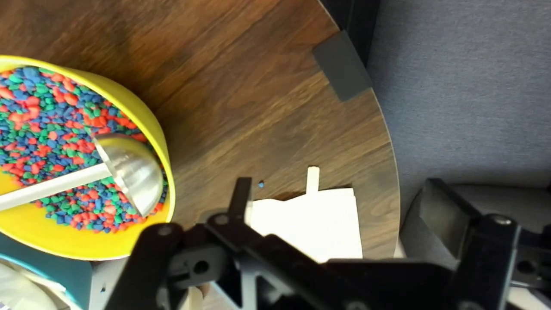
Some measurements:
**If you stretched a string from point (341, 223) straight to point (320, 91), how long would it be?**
approx. 0.142 m

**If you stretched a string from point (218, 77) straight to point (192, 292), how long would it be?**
approx. 0.270 m

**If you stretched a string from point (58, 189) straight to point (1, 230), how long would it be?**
approx. 0.068 m

